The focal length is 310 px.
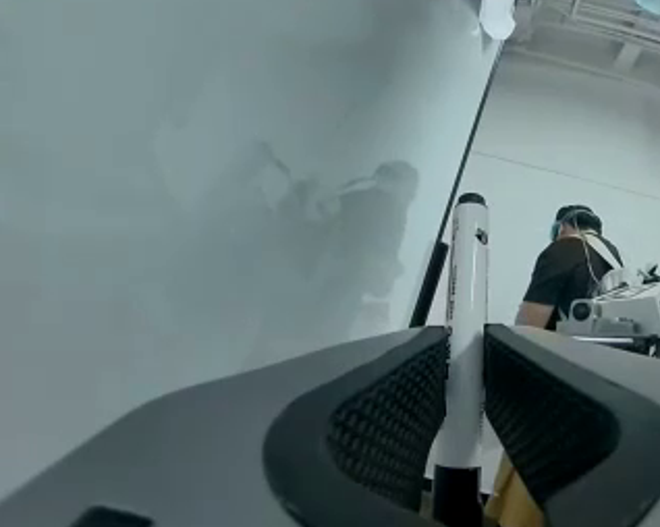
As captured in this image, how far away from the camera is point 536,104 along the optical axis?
5.595ft

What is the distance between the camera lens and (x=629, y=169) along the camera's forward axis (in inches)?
53.66

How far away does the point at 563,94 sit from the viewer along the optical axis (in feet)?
5.324

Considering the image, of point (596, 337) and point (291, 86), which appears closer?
point (291, 86)

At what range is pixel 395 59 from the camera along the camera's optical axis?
132 mm

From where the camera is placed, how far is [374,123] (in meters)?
0.144

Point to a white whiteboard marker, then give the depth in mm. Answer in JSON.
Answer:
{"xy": [465, 324], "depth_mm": 111}

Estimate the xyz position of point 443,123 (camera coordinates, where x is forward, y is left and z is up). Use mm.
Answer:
(259, -100, 129)

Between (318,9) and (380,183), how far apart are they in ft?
0.366

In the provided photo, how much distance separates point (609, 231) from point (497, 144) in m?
0.964

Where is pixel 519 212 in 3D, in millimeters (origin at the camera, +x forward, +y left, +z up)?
(1656, -1132, 266)

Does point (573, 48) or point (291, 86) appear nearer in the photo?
point (291, 86)

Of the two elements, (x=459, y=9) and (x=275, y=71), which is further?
(x=459, y=9)

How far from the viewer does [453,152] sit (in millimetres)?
347

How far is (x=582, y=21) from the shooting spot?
1.195 metres

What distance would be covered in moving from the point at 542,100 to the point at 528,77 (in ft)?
0.846

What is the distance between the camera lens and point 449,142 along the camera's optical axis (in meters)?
0.303

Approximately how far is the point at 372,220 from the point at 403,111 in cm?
6.9
